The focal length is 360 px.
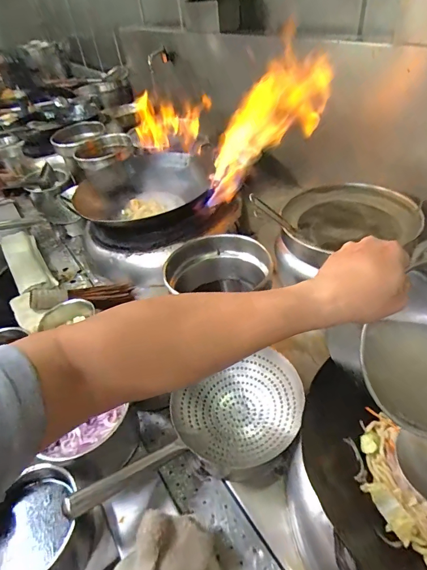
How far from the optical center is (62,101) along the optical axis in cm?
157.3

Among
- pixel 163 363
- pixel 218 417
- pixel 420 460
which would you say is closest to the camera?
pixel 163 363

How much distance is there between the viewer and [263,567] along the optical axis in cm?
51.4

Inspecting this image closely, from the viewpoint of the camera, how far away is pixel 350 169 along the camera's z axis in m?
1.133

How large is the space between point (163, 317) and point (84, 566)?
460 millimetres

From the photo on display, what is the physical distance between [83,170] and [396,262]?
1046mm

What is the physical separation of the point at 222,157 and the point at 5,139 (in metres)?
0.999

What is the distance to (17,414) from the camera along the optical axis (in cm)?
23.2

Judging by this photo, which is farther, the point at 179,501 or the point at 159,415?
the point at 159,415

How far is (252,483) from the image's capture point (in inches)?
23.68

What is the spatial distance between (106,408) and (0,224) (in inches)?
37.99

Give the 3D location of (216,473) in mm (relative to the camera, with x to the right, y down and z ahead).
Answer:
(5, 319, 617)

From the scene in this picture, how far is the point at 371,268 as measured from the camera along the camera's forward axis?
0.335m

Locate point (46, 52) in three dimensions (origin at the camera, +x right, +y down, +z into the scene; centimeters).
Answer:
(-76.5, -106.0, 166.6)

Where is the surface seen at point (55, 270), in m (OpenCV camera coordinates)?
(-0.443, -0.040, 1.020)

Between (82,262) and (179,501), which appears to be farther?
(82,262)

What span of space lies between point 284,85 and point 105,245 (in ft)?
1.902

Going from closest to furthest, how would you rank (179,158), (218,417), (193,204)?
(218,417)
(193,204)
(179,158)

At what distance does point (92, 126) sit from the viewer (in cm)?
117.9

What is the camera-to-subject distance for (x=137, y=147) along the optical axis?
119.6 centimetres

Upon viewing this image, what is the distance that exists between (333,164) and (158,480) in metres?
0.994

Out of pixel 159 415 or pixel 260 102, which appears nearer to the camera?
pixel 159 415

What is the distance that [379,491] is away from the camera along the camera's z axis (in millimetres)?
455
